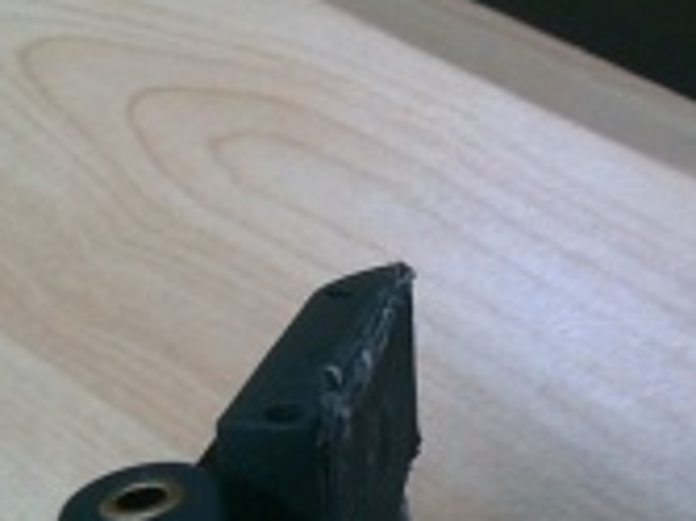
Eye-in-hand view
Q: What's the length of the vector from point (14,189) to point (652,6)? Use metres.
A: Close to 0.113 m.
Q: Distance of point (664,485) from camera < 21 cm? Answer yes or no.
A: Yes
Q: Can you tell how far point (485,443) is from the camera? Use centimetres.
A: Somewhere near 12.4 cm.
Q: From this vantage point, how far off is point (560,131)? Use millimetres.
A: Approximately 152 mm.
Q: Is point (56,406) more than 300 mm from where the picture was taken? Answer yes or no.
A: No
